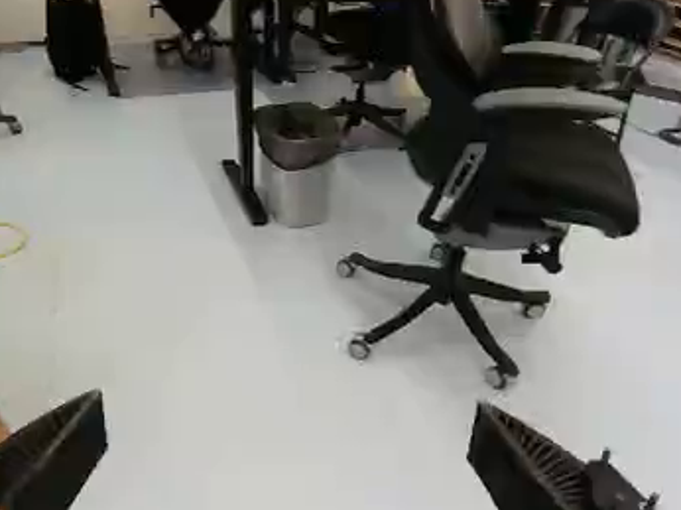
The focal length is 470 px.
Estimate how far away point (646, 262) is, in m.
1.716
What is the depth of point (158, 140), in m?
2.481
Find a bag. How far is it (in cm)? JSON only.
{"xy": [75, 28], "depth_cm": 305.8}
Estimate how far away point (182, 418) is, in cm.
118.4
